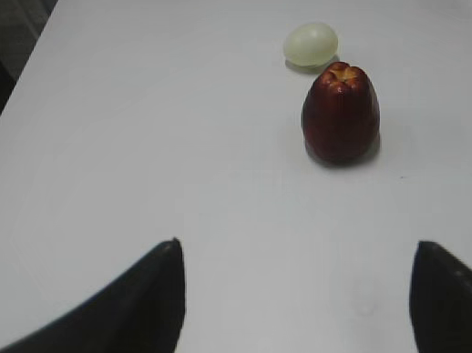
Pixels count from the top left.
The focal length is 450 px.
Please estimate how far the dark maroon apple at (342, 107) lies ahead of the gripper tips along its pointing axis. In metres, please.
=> 0.261 metres
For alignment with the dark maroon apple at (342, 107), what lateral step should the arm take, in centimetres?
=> Right 4.1 centimetres
